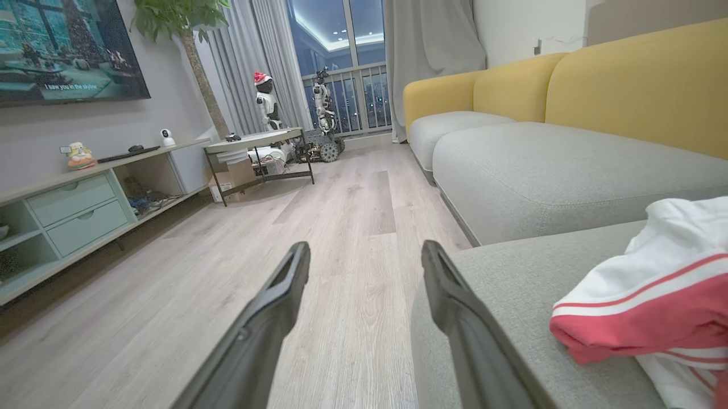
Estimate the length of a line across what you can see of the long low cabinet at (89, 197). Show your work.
Real span ≈ 36.6 cm
Opposite edges: (75, 172), (113, 239)
Apparent span = √((113 − 75)² + (239 − 172)²) = 77 px
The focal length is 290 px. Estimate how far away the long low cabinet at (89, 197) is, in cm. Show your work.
Distance from the camera = focal length × real span / apparent span = 290 × 36.6 / 77 = 137.8 cm
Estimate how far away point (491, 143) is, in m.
1.085
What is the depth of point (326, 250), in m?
1.263
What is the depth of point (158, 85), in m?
2.292
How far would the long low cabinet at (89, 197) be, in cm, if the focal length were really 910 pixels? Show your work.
Distance from the camera = focal length × real span / apparent span = 910 × 36.6 / 77 = 432.5 cm
